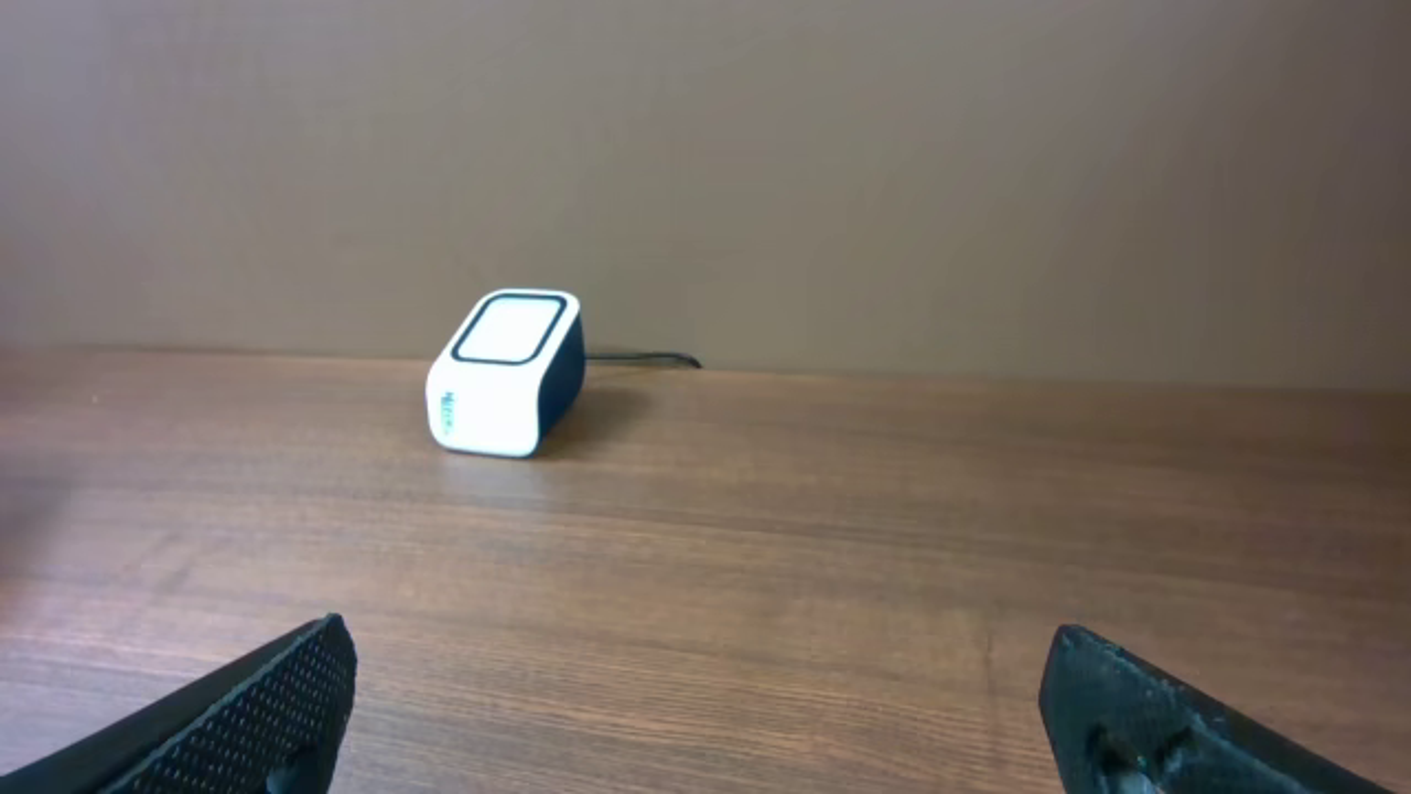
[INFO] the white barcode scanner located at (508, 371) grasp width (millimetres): 111
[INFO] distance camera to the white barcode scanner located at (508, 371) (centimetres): 49.9
